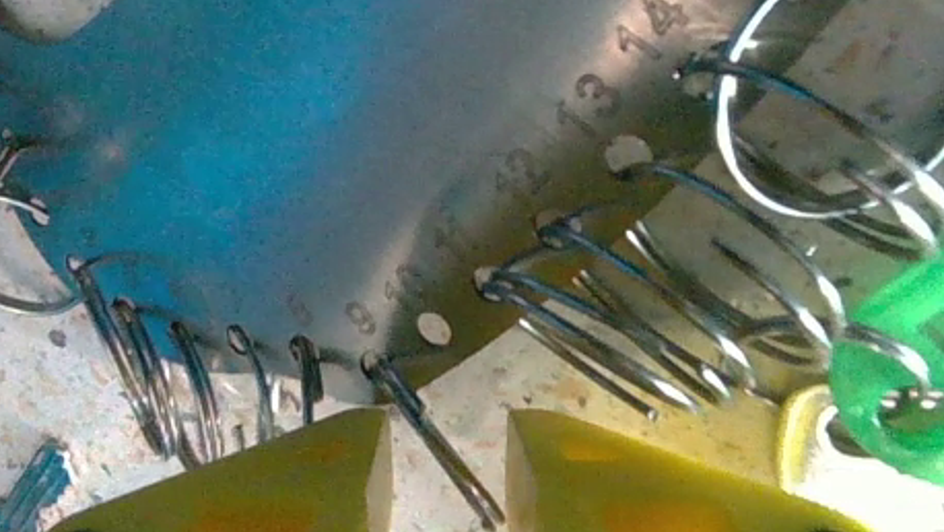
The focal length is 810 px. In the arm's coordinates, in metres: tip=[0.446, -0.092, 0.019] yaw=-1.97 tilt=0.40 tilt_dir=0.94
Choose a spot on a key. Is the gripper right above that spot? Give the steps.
Key: at (17, 495)
Spot straight below the gripper: (464, 418)
Offset right in the image ~ -0.086 m
Offset up in the image ~ -0.043 m
Image right, in the arm's axes = (cos(yaw), sin(yaw)) = (cos(-1.97), sin(-1.97)) = (-0.389, -0.921)
Image up, in the arm's axes = (-sin(yaw), cos(yaw)) = (0.921, -0.389)
Move = offset right * image right + offset up * image up = -0.086 * (-0.389, -0.921) + (-0.043) * (0.921, -0.389) = (-0.006, 0.096) m
Target = tip + move = (0.446, -0.092) + (-0.006, 0.096) = (0.440, 0.004) m
Length of the move = sqrt((-0.006)**2 + 0.096**2) = 0.096 m
Lined up (within 0.02 m)? 0.096 >= 0.02, so no
